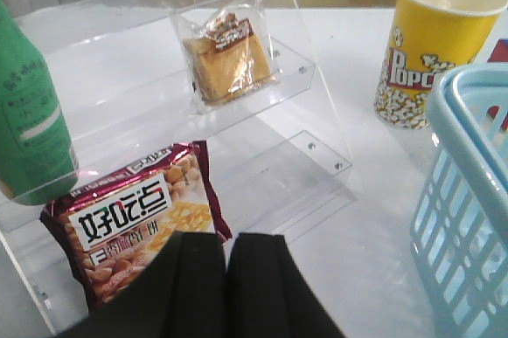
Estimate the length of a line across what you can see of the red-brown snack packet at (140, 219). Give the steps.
Actual size ≈ 13.4 cm
Edges: (68, 258), (209, 183)
Size in pixels = √((209 - 68)² + (258 - 183)²) = 160 px
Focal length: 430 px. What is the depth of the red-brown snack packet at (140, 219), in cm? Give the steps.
Distance from the camera = focal length × actual size / size in pixels = 430 × 13.4 / 160 = 36.0 cm
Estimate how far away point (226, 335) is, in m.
0.08
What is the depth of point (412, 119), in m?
0.57
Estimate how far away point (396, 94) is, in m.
0.56
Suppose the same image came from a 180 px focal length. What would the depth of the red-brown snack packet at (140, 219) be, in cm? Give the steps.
Distance from the camera = focal length × actual size / size in pixels = 180 × 13.4 / 160 = 15.1 cm
